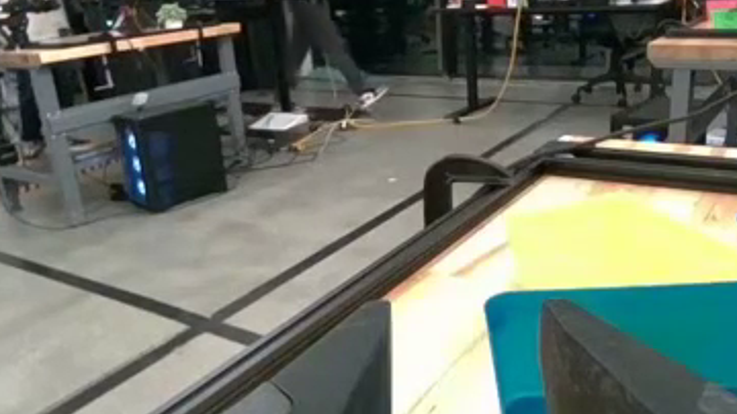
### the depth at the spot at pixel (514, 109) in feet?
14.5 ft, roughly.

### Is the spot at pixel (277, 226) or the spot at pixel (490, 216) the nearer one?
The spot at pixel (490, 216) is closer.

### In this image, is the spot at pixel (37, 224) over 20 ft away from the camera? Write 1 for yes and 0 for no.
0

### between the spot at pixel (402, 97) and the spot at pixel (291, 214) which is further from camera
Farther: the spot at pixel (402, 97)

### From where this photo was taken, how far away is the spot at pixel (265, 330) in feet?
Roughly 6.9 ft.

